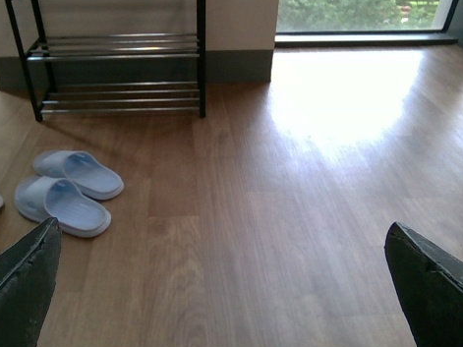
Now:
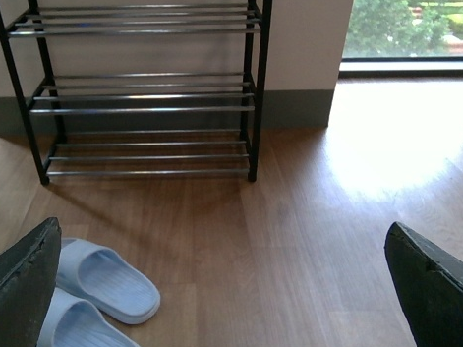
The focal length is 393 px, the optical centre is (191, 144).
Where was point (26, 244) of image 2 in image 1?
on the gripper
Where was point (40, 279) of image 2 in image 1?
on the gripper
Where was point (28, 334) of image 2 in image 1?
on the gripper
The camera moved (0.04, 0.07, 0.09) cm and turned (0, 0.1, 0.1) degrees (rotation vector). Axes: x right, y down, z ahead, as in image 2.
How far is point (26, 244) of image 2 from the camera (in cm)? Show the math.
Same point in image 1: it moves with the camera, so can't triangulate
Depth by eye ≈ 8.4 cm
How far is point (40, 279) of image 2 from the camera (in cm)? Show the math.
Same point in image 1: it moves with the camera, so can't triangulate
Depth by eye ≈ 8.6 cm
